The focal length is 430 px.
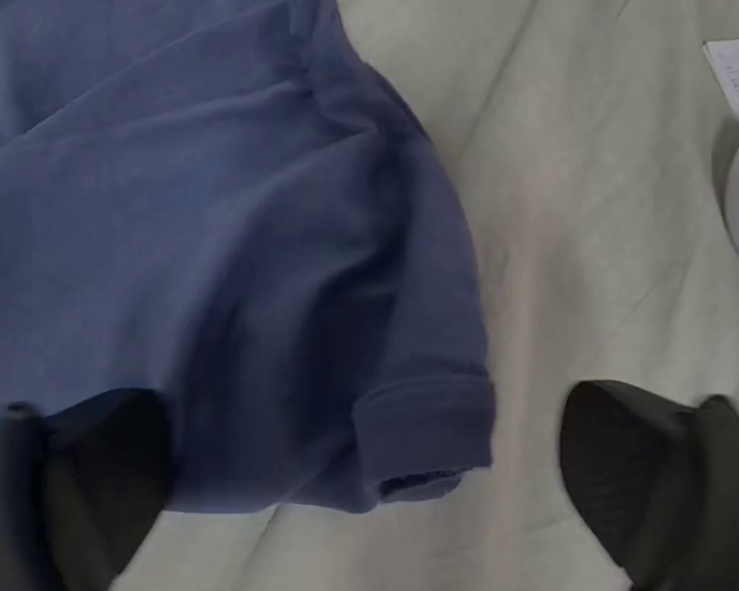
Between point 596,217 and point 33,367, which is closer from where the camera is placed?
point 596,217

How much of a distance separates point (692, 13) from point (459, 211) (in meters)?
0.18

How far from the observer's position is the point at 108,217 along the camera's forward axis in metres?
0.19

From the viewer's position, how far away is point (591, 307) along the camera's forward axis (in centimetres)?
13.8

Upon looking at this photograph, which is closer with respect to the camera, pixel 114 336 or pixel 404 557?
pixel 404 557

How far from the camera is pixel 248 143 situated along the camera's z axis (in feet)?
0.63

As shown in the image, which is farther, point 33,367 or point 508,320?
point 33,367

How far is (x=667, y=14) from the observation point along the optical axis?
0.501 ft

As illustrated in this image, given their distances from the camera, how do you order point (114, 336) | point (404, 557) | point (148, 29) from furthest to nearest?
point (114, 336) → point (148, 29) → point (404, 557)

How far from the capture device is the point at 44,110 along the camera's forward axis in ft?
0.50

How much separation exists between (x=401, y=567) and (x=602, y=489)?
6.6cm

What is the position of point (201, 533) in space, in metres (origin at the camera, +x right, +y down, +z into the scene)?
(-0.056, 0.085, 0.130)

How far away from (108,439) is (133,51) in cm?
16.0

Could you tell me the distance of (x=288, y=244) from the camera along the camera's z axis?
6.99 inches

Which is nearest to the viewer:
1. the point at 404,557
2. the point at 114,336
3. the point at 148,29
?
the point at 404,557

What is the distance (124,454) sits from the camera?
0.11 metres

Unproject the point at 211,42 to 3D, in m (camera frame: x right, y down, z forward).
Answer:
(-0.086, -0.128, 0.188)

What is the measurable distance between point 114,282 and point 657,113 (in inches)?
10.31

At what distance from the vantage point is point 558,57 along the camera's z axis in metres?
0.15

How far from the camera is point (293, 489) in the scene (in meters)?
0.16

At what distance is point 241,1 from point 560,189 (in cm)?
15.8

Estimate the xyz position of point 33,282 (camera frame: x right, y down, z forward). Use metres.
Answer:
(-0.180, 0.004, 0.189)

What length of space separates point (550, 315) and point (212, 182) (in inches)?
6.14
